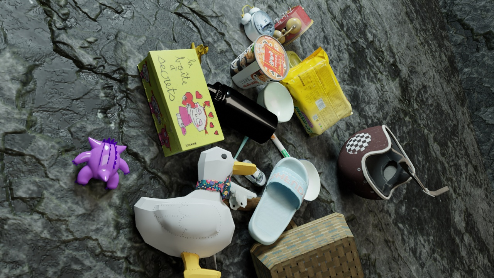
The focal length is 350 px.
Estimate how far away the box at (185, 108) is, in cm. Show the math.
Opposite edges: (162, 50), (193, 149)
Real span ~ 22.9 cm
Apparent span = sqrt((193 - 162)**2 + (149 - 50)**2) = 104 px
Distance from the camera = focal length * real span / apparent span = 350 * 22.9 / 104 = 77.1 cm
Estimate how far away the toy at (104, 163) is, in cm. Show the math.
Opposite edges: (73, 163), (126, 163)
Real span ~ 9.8 cm
Apparent span = 126 - 73 = 53 px
Distance from the camera = focal length * real span / apparent span = 350 * 9.8 / 53 = 64.7 cm
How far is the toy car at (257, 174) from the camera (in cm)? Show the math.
Opposite edges: (242, 161), (265, 181)
Real span ~ 7.9 cm
Apparent span = sqrt((265 - 242)**2 + (181 - 161)**2) = 30 px
Distance from the camera = focal length * real span / apparent span = 350 * 7.9 / 30 = 92.2 cm
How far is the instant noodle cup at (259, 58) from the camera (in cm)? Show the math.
Opposite edges: (238, 86), (282, 45)
Real span ~ 16.1 cm
Apparent span = sqrt((282 - 238)**2 + (86 - 45)**2) = 60 px
Distance from the camera = focal length * real span / apparent span = 350 * 16.1 / 60 = 93.9 cm
